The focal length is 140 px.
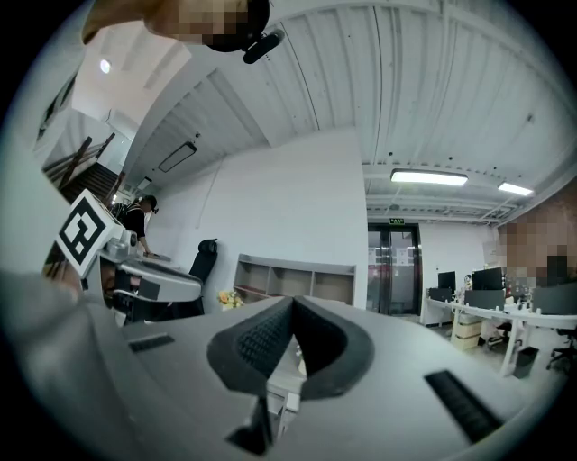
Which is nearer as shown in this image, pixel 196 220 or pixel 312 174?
pixel 312 174

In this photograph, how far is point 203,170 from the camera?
7.170 feet

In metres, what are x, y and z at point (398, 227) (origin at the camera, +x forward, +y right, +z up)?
(3.066, 2.824, 0.070)

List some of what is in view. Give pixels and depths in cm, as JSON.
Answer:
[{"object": "shelf", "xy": [306, 275], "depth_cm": 95.4}]

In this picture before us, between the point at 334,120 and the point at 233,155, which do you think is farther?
the point at 233,155

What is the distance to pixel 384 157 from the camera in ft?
5.31

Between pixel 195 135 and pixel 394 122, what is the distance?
2.75 meters

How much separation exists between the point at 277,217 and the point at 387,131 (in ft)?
5.58

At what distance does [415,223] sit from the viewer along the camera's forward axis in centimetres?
288.1

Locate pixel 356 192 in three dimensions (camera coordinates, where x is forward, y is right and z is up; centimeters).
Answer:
(102.3, 52.2, 30.6)

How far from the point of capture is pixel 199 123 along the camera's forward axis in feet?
4.66

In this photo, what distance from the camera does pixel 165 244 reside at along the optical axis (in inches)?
75.57

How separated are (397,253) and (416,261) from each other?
22.15 inches

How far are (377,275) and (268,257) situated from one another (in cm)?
306.8

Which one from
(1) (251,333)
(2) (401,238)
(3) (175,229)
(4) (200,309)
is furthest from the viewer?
(2) (401,238)

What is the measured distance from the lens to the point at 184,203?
204.4cm

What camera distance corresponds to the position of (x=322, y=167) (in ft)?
4.01

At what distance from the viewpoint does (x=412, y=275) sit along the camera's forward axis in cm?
259.9
